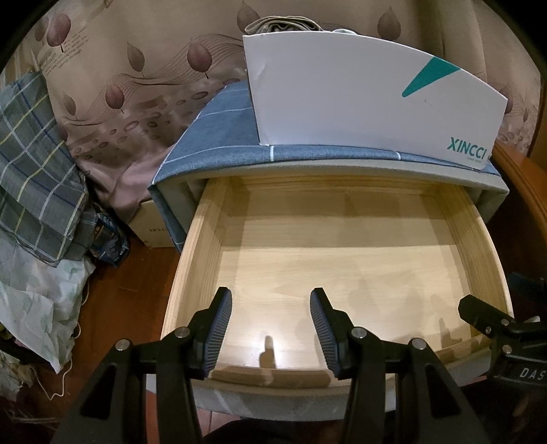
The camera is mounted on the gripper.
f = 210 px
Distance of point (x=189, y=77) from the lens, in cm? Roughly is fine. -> 38 cm
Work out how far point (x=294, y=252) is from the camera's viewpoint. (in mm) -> 286 mm
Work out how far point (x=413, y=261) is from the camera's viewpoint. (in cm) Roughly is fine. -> 25 cm
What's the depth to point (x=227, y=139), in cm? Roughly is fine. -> 22 cm
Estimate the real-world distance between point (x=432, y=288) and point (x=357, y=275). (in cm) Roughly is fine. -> 12 cm
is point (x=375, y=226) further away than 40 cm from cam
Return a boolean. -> false
